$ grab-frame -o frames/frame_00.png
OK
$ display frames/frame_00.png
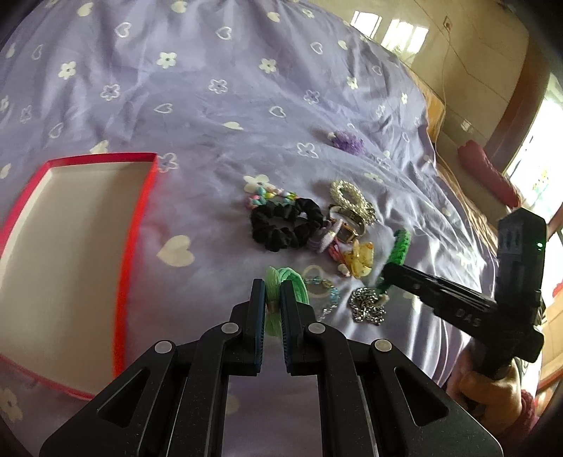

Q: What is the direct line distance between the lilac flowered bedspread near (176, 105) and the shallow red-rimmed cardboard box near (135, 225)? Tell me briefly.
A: Around 286 millimeters, point to point.
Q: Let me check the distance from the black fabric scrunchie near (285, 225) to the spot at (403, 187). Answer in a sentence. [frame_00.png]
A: I'd say 355 millimeters.
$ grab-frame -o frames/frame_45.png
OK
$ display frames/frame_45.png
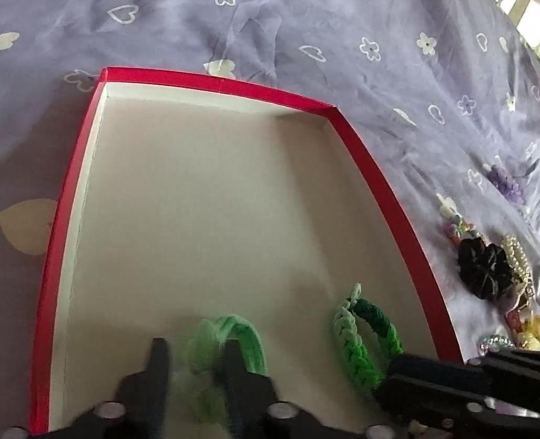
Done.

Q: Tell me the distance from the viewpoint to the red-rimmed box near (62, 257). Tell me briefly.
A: Approximately 119 millimeters.
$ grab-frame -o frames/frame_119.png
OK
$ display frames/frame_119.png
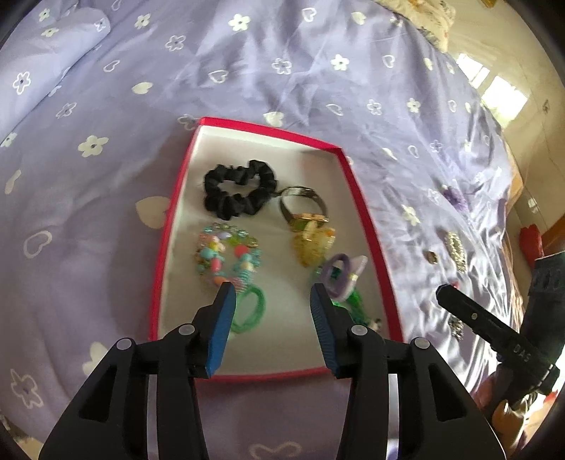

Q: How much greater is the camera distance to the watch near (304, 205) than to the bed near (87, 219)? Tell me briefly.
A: Estimated 108 millimeters.
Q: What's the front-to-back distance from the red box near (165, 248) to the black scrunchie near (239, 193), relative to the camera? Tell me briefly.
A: Looks like 73 millimeters.
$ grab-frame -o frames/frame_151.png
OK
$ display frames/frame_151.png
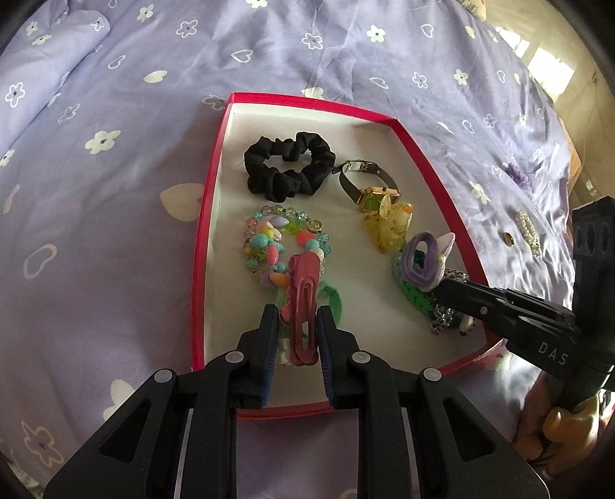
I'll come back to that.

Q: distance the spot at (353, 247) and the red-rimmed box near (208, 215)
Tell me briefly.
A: Somewhere around 104 millimeters.
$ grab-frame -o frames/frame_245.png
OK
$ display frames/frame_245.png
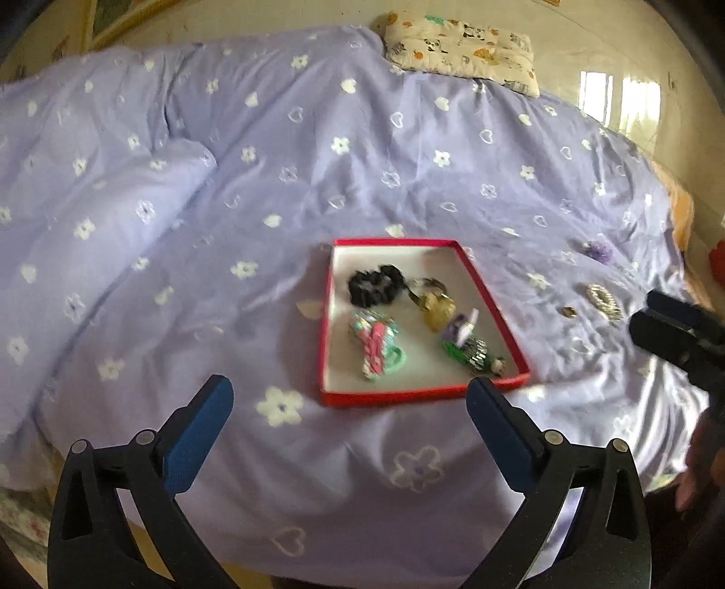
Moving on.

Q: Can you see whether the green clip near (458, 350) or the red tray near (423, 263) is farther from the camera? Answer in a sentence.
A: The red tray is more distant.
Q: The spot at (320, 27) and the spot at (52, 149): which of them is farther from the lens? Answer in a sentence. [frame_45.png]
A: I think the spot at (320, 27).
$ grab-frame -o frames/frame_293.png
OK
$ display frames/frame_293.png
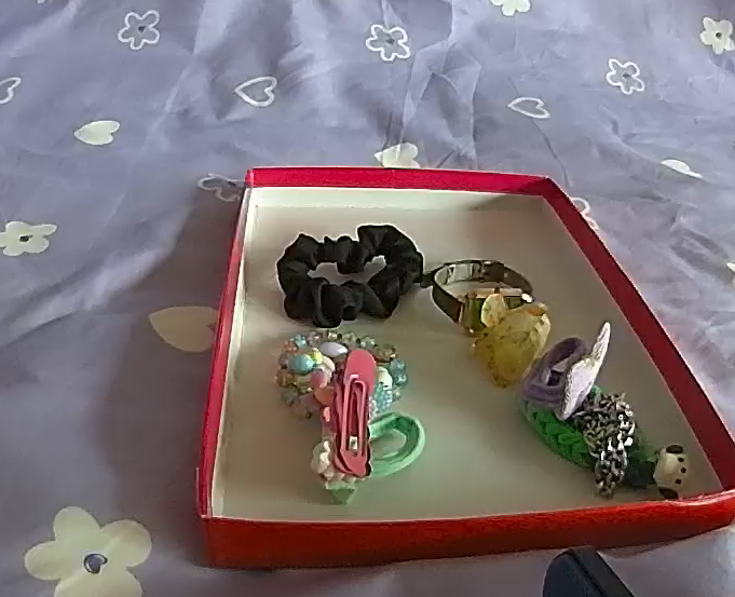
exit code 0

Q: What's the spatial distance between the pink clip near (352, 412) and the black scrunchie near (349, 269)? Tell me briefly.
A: Somewhere around 134 millimeters.
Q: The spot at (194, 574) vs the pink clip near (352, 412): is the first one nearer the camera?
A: Yep
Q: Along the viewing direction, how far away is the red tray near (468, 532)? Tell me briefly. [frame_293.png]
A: Close to 208 millimeters.
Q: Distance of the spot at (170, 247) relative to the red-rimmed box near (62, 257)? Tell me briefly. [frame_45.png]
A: Roughly 57 millimeters in a straight line.
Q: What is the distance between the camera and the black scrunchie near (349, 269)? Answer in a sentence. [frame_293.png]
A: I'd say 367 millimeters.
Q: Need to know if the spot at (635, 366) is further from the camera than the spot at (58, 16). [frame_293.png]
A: Nope
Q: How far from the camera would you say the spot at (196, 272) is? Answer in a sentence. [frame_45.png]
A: The depth is 158 millimeters.
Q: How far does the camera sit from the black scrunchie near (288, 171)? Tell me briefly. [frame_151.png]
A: 180 millimeters from the camera.
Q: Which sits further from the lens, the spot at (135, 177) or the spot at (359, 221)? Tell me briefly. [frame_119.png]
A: Looks like the spot at (359, 221).
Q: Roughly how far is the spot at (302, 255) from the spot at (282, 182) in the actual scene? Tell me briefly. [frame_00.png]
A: About 119 millimeters apart.
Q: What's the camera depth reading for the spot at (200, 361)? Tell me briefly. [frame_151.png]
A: Somewhere near 99 millimeters.
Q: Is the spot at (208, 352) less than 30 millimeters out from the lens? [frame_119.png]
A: Nope
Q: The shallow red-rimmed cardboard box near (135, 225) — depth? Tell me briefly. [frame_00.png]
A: Roughly 188 millimeters.
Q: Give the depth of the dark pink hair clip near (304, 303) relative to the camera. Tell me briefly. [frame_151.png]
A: About 118 millimeters.
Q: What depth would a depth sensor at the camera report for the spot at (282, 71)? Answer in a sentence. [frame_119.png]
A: The depth is 373 millimeters.
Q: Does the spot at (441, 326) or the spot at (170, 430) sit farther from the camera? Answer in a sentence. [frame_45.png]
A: The spot at (441, 326) is more distant.
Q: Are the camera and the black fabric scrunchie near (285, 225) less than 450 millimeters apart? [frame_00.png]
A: Yep
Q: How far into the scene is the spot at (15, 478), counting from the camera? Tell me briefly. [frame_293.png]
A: Somewhere near 223 millimeters.
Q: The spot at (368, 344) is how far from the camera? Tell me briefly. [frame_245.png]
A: 282 millimeters or so.
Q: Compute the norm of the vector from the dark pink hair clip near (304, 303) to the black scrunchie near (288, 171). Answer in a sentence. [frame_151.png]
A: That's roughly 110 millimeters.
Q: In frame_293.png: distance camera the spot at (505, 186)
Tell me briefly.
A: Approximately 459 millimeters.
